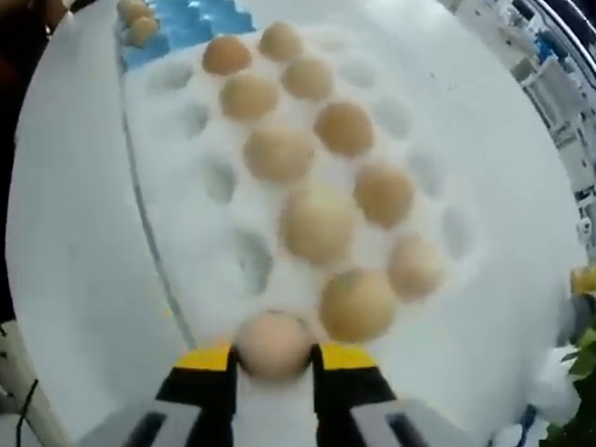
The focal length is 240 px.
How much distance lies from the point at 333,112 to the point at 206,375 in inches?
6.55

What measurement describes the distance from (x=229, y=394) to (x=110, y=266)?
134mm

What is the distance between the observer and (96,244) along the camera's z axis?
0.137 meters

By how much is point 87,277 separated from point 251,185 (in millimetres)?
145

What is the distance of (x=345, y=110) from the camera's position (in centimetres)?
15.4

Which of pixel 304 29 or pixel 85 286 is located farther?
pixel 304 29

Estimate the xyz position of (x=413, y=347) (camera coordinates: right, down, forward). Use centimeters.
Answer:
(9.2, 9.4, 15.6)

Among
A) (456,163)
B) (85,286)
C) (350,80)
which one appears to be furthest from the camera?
(456,163)

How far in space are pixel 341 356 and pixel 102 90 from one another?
12.27 inches

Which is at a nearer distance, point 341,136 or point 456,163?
point 341,136

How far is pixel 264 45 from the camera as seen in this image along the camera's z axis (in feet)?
0.549

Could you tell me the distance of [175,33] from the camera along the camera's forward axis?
0.168 meters

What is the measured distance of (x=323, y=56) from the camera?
186mm

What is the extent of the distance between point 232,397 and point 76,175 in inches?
8.43

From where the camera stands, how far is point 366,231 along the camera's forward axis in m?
0.140

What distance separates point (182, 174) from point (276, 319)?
0.101m

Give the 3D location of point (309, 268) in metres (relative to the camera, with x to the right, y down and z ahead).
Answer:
(0.006, 0.024, 0.130)

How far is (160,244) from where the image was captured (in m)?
0.124

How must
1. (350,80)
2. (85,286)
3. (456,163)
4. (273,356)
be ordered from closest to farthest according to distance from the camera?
1. (273,356)
2. (85,286)
3. (350,80)
4. (456,163)

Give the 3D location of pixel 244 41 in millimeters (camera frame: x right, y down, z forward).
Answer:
(-43, -166, 172)

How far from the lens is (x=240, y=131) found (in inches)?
5.76

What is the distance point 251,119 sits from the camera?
0.486ft
